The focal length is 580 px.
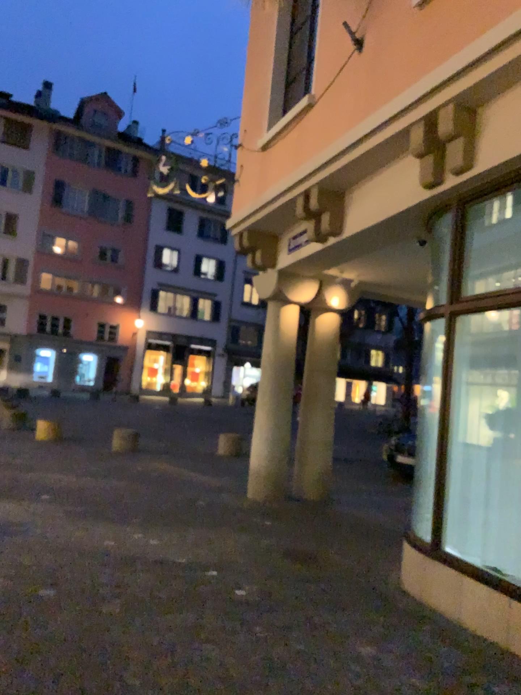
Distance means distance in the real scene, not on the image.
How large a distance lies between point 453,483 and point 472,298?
50.7 inches

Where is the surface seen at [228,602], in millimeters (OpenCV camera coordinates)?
(-196, 1629, 3611)

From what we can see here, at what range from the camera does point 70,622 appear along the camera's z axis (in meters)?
3.16

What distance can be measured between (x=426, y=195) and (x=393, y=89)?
0.88 m

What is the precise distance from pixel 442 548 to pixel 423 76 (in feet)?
10.8

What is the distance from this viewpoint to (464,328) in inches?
159

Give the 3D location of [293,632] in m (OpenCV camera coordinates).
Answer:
(0.19, 1.63, 3.24)

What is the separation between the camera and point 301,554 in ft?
16.0

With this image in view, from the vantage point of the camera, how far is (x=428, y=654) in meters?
3.14

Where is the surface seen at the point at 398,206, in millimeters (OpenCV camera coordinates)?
(1142, -1094, 4770)

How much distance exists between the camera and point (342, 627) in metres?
3.40

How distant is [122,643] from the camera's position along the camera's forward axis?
2.94 m

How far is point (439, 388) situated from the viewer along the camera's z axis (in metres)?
4.19

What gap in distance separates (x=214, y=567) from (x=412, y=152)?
11.2 ft

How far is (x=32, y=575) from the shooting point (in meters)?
3.78

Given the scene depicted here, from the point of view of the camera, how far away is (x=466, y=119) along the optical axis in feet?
12.8
